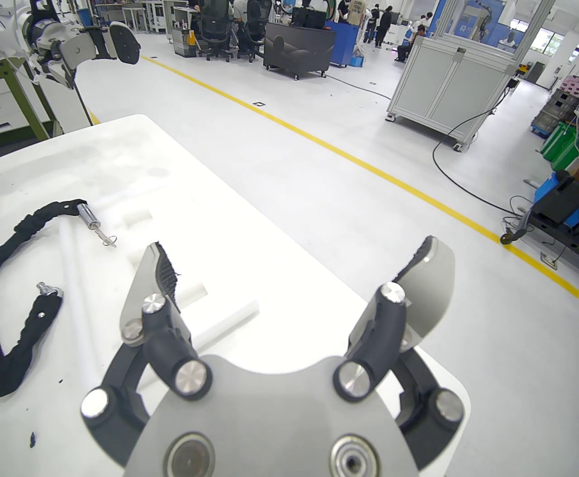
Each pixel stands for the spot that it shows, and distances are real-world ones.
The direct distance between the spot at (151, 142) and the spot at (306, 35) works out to 344.8 cm.
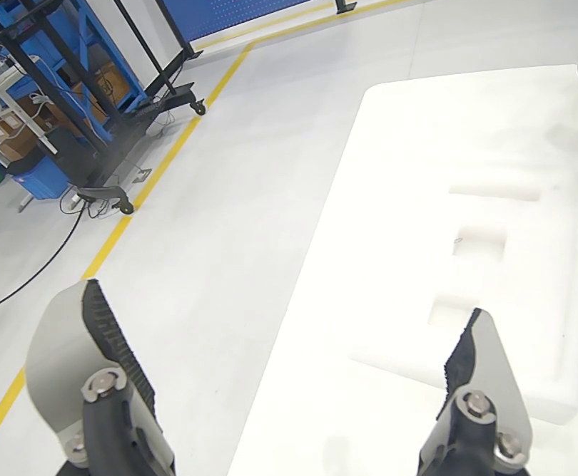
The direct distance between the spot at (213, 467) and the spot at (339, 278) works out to 79.7 cm.
